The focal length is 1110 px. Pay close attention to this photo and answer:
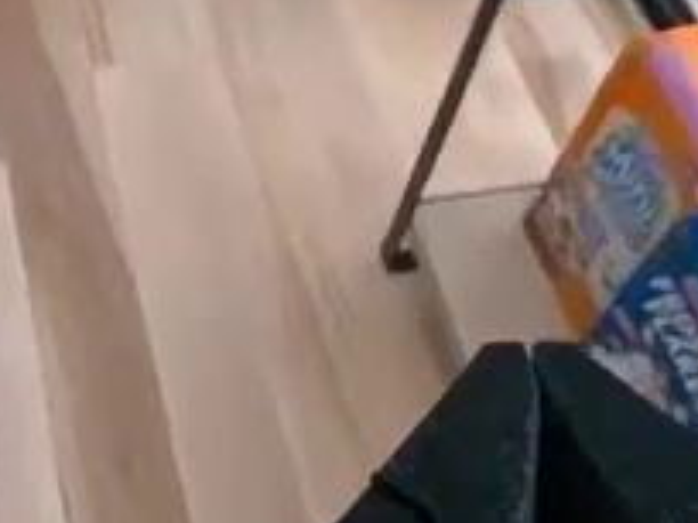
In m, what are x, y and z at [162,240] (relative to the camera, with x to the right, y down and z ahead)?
(-0.082, -0.010, 0.502)

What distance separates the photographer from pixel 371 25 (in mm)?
599

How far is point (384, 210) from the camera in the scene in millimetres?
534

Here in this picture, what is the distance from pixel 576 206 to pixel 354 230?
4.86 inches

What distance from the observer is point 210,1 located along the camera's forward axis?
0.58 meters

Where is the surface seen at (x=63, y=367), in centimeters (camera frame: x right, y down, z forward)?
(-11.4, 4.2, 46.1)

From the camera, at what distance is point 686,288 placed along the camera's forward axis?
36.5cm

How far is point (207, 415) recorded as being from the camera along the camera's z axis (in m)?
0.46

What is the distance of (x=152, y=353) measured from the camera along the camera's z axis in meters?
0.47

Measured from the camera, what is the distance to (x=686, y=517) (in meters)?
0.07

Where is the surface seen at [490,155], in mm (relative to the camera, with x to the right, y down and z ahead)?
(74, -55, 566)

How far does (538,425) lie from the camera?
86 millimetres

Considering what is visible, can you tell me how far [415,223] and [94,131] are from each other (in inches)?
6.33

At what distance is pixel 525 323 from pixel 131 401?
0.16 m

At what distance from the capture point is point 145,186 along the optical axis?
1.690 feet
